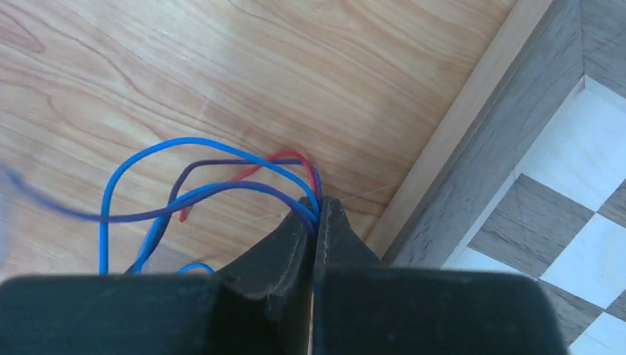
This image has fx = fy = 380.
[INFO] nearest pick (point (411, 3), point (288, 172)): point (411, 3)
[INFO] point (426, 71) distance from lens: 5.1 in
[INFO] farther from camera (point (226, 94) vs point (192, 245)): point (192, 245)
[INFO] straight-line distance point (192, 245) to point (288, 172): 2.2 in
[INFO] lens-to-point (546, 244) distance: 4.9 in
